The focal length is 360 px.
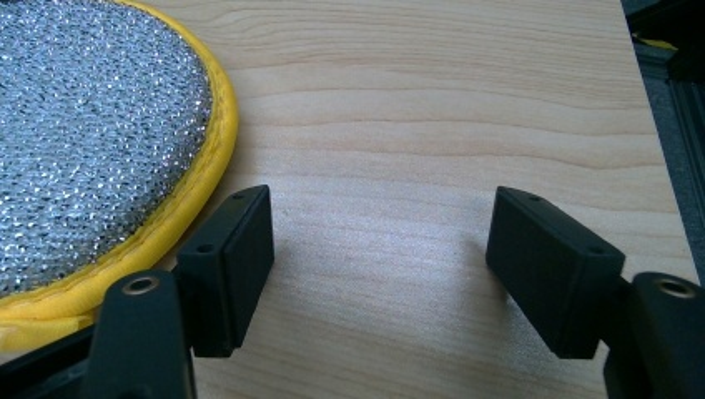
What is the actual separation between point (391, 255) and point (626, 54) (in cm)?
13.6

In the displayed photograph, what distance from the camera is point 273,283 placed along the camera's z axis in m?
0.110

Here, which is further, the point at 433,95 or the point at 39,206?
the point at 433,95

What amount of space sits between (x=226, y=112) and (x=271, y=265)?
0.052 m

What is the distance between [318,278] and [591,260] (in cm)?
7.2

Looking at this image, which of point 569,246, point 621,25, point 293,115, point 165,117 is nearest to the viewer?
point 569,246

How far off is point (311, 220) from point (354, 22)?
95 millimetres

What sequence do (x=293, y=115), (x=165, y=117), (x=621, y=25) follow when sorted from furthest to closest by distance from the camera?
(x=621, y=25) → (x=293, y=115) → (x=165, y=117)

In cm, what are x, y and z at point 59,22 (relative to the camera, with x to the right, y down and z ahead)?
(-9.5, -5.8, 11.7)

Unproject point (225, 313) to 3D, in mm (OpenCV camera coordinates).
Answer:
(-23, 21, 66)

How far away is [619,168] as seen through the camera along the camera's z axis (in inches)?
4.98

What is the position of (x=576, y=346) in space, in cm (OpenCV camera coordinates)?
(4.4, 2.9, 7.0)

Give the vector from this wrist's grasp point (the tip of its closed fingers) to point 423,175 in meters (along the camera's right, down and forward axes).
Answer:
(0.016, -0.015, 0.013)

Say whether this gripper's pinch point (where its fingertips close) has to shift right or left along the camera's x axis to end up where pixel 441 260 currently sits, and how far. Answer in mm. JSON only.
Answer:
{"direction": "right", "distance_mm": 19}

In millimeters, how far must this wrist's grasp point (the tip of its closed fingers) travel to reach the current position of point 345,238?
13

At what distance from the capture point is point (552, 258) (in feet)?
0.235

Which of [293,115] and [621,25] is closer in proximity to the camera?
[293,115]

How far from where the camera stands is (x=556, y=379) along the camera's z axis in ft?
0.323

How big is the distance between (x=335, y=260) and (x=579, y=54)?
5.31 inches

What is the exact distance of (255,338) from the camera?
0.103 metres

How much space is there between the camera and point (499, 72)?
146mm

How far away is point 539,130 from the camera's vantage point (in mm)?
134

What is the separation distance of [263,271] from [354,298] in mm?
33

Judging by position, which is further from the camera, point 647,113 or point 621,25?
point 621,25

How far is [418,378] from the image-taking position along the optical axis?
0.099 metres

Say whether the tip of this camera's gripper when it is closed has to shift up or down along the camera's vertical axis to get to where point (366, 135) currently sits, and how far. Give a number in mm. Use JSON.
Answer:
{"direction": "up", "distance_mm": 30}

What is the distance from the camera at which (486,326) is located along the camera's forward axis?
0.105 meters
